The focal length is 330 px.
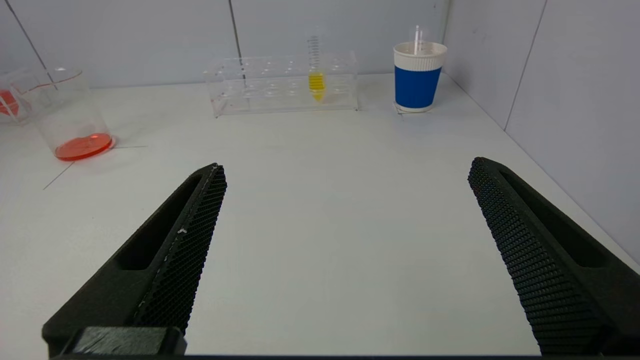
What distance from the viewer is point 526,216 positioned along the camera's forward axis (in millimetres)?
87

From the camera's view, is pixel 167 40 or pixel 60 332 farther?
pixel 167 40

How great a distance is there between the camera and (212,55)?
0.646 meters

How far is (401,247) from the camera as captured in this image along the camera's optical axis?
11.49 inches

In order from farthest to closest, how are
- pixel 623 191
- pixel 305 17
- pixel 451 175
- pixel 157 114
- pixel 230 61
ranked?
pixel 230 61 > pixel 305 17 > pixel 157 114 > pixel 451 175 > pixel 623 191

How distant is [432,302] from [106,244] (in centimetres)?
30.0

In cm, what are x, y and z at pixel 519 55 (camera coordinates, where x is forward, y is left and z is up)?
(41.3, -25.1, 16.5)

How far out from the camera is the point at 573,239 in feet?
0.262

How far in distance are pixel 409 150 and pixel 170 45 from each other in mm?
513

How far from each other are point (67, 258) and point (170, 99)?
0.387m

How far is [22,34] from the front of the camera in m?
0.615

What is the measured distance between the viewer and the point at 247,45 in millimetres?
636

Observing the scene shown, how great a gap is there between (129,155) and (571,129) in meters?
0.535

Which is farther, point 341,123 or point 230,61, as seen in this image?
point 230,61

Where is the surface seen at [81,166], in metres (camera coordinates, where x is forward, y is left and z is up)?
(0.429, 0.320, 0.024)

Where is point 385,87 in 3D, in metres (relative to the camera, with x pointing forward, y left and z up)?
(0.605, -0.117, 0.179)

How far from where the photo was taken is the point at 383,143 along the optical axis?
0.442 m

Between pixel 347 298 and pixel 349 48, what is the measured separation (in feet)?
1.747

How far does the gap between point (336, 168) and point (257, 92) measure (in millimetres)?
229

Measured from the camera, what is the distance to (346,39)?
24.95 inches

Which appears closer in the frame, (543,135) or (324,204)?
(324,204)

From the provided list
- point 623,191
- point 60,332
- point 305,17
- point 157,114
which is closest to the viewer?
point 60,332

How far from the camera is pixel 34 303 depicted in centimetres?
26.0
